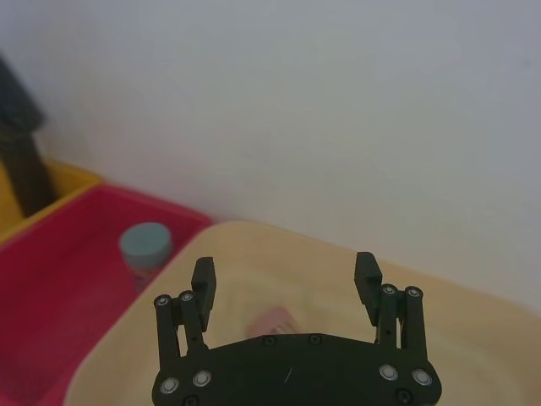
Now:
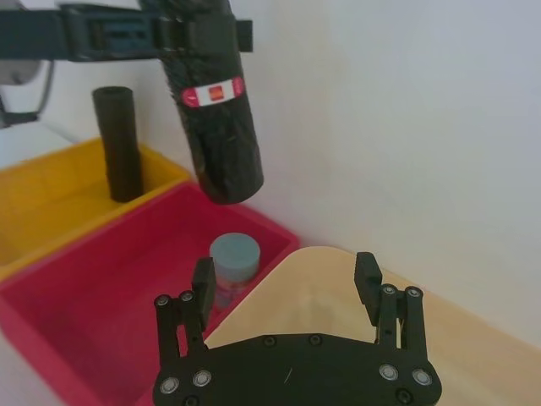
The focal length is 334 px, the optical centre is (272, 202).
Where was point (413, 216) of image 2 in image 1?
[299, 177]
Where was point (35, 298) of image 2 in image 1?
out of view
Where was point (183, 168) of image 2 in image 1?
[92, 173]
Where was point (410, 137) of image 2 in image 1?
[278, 107]
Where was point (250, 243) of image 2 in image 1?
[160, 229]
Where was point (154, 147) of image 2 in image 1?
[60, 157]
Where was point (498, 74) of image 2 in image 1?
[328, 41]
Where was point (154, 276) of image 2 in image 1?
[75, 281]
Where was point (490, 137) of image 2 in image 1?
[337, 96]
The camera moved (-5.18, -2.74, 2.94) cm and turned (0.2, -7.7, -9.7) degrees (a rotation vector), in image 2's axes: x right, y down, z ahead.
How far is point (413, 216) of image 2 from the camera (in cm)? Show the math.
Same point in image 1: (299, 177)
Lens distortion: small
Corrected for the turn = (299, 177) rotated by (-0.2, 7.7, 9.7) degrees = (349, 187)
Disparity in x = 349 - 413 = -64 px
Pixels from centre = 349 - 272 = 77 px
Depth = (focal length * move right - pixels from centre * move ahead) / disparity = (334 * (-5.18) - 77 * 2.94) / (-64) = (-1730.12 - 226.38) / (-64) = -1956.5 / (-64) = 30.6 cm
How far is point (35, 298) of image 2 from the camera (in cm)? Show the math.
Same point in image 1: out of view, so can't triangulate
Estimated depth ≈ 30.4 cm
